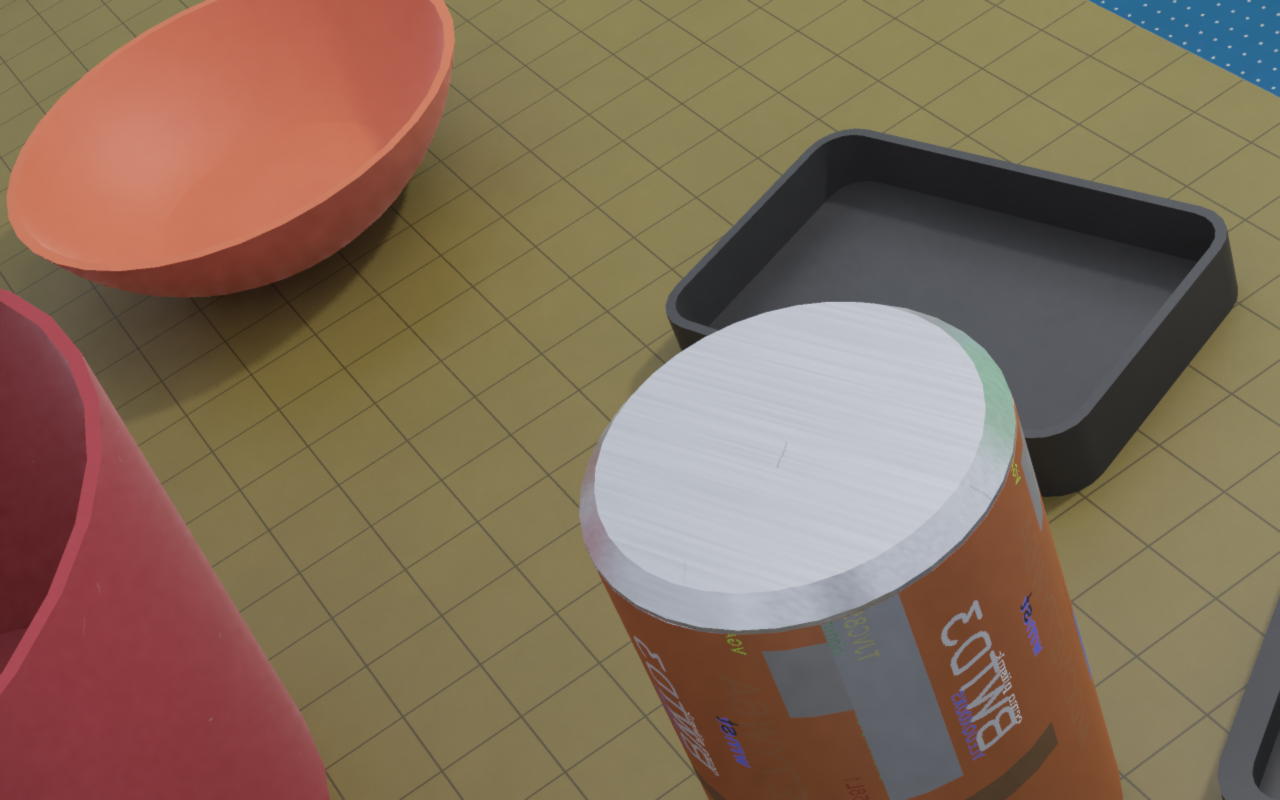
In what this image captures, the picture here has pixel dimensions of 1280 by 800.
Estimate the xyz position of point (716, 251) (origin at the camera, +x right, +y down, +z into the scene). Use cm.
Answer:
(1.9, -3.7, 55.4)

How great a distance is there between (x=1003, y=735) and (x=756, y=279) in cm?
22.1

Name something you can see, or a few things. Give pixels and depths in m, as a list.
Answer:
- bowl (234, 143): 0.692 m
- can (845, 567): 0.335 m

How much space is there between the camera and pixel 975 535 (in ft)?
1.113

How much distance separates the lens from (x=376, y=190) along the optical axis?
1.982ft

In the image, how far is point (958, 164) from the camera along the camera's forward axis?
0.552 metres

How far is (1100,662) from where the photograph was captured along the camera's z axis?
0.447 m

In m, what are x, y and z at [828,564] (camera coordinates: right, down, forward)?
(0.029, 0.025, 0.336)

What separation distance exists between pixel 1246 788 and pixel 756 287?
8.12 inches

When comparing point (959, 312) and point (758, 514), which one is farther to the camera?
point (959, 312)

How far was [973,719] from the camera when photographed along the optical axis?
0.358 metres

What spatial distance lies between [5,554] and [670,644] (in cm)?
24.6

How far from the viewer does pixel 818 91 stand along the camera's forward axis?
2.044 feet

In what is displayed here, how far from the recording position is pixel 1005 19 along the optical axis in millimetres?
620

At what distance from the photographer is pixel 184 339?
0.633 meters

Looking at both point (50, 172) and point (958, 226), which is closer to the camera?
point (958, 226)

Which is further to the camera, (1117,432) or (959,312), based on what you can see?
(959,312)

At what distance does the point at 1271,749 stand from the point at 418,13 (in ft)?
1.170
